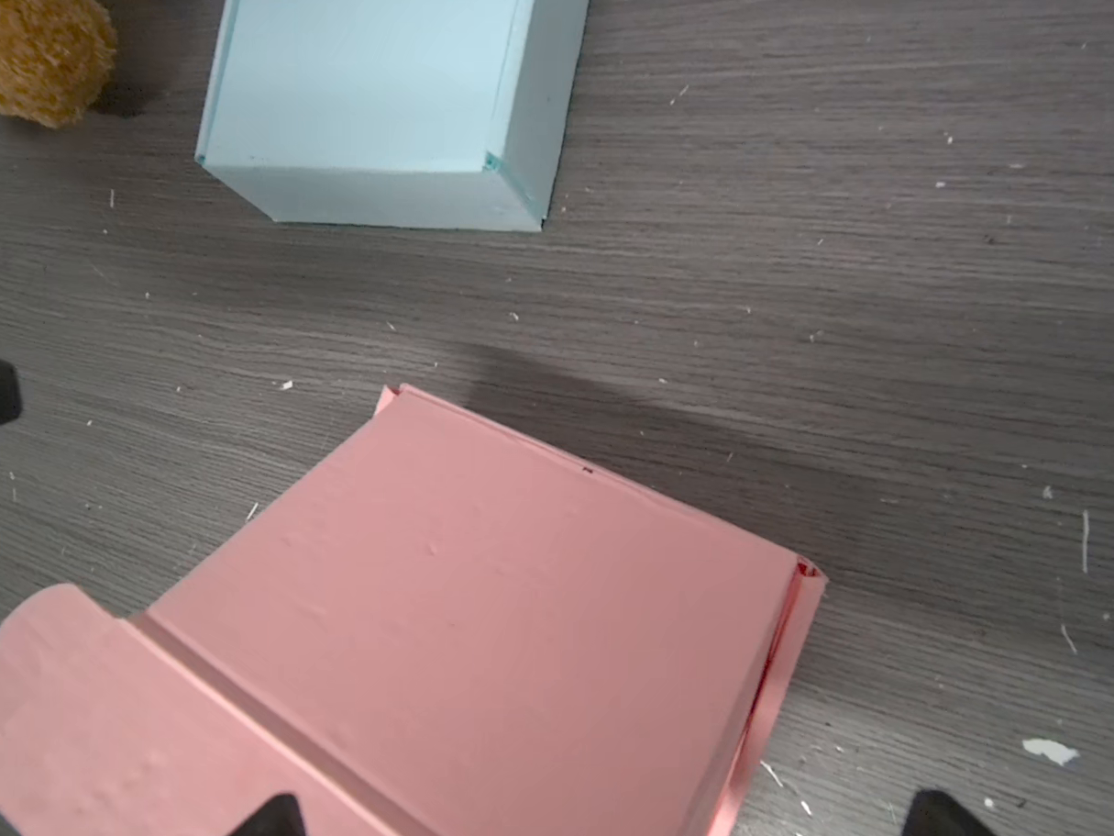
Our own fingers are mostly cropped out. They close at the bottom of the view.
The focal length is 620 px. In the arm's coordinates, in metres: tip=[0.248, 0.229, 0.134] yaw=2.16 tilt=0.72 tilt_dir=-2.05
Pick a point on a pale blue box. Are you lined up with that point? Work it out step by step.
Pale blue box: pixel (402, 27)
Where the gripper would land if lowered straight down: (677, 749)
Offset right in the picture ≈ -0.110 m
Offset up in the picture ≈ 0.224 m
Picture right, in the arm's axes = (cos(yaw), sin(yaw)) = (cos(2.16), sin(2.16)) = (-0.556, 0.831)
Picture up, in the arm's axes = (-sin(yaw), cos(yaw)) = (-0.831, -0.556)
Move = offset right * picture right + offset up * picture up = -0.110 * (-0.556, 0.831) + 0.224 * (-0.831, -0.556) = (-0.125, -0.216) m
Target = tip + move = (0.248, 0.229) + (-0.125, -0.216) = (0.123, 0.013) m
Distance to move = sqrt((-0.125)^2 + (-0.216)^2) = 0.250 m
Lined up (within 0.02 m)? 0.250 >= 0.02, so no
